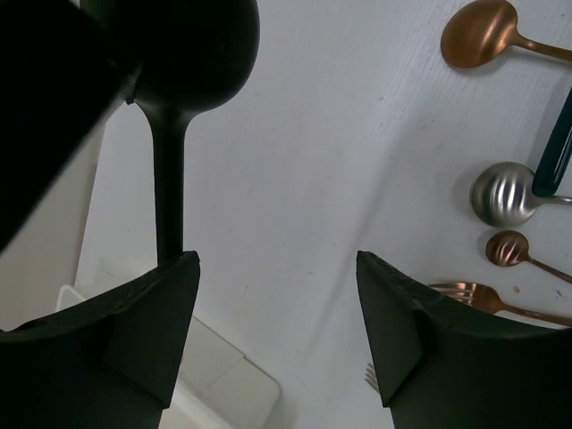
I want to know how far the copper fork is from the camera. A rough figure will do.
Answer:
28 cm
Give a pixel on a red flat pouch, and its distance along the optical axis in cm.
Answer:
The camera can't see the red flat pouch from here.
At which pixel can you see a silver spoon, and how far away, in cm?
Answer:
(500, 191), 25 cm
